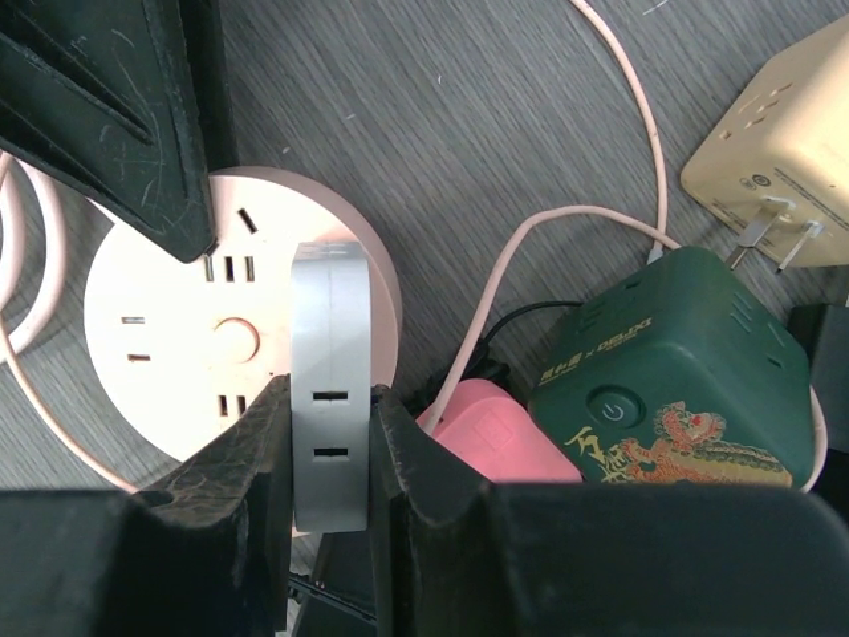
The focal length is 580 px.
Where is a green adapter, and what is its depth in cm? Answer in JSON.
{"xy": [671, 394], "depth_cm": 14.8}
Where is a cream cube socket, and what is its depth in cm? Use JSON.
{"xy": [805, 153], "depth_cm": 15.9}
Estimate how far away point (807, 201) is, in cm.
17.1
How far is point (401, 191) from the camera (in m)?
0.215
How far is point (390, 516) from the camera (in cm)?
9.1
